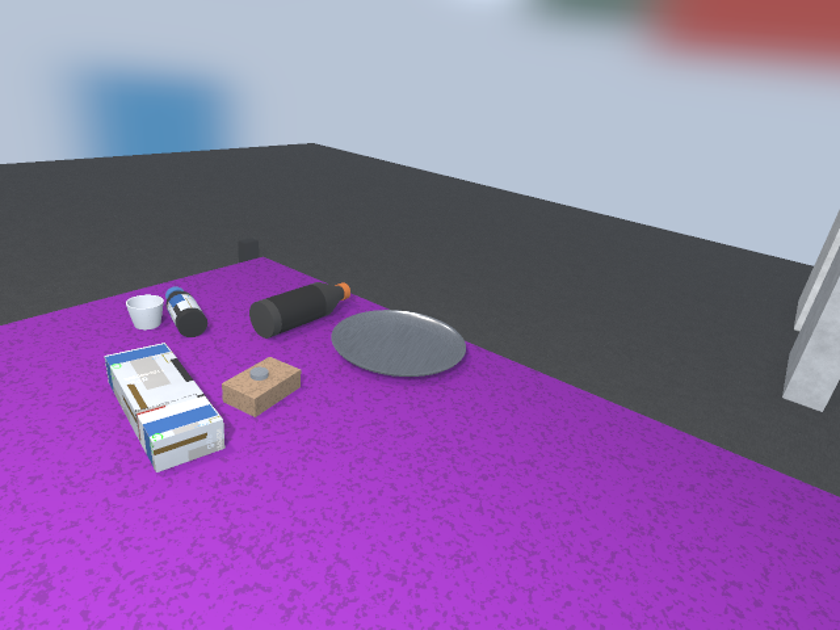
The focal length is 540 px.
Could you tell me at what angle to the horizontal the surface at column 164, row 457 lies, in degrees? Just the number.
90

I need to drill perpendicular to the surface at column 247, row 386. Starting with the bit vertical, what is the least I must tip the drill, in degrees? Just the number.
2

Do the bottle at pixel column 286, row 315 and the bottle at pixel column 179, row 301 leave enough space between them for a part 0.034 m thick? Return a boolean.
True

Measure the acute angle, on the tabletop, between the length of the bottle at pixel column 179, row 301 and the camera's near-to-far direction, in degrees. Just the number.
37

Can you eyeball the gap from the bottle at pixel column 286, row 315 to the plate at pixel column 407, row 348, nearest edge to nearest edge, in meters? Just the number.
0.034

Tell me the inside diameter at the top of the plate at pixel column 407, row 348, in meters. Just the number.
0.210

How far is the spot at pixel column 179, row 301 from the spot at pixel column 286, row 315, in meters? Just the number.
0.168

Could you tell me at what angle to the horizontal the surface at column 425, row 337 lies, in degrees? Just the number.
1

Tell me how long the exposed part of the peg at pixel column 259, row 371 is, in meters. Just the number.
0.006

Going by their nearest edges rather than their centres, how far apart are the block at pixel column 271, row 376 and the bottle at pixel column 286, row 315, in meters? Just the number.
0.085

